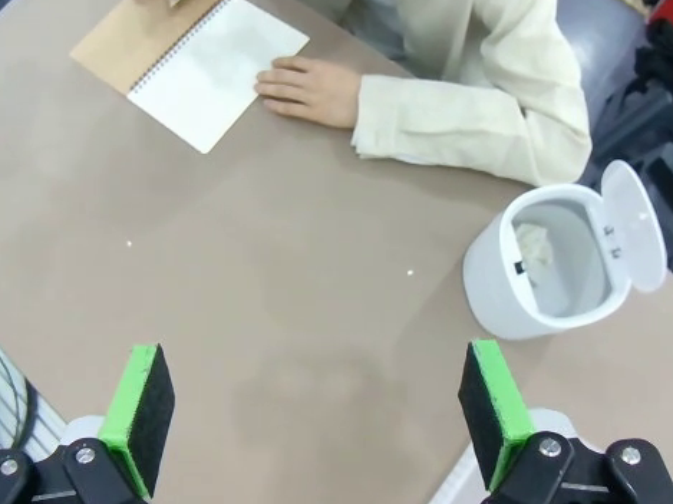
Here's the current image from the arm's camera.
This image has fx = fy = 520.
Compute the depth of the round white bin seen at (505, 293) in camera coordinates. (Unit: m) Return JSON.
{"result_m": 0.462}

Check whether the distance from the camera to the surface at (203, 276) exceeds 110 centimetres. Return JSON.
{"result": false}

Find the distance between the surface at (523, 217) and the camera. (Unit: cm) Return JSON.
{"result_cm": 52.9}

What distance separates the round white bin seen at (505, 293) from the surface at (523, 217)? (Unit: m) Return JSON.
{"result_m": 0.109}

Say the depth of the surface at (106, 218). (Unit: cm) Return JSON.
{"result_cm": 58.3}

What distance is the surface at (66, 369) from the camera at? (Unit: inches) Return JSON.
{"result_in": 21.2}

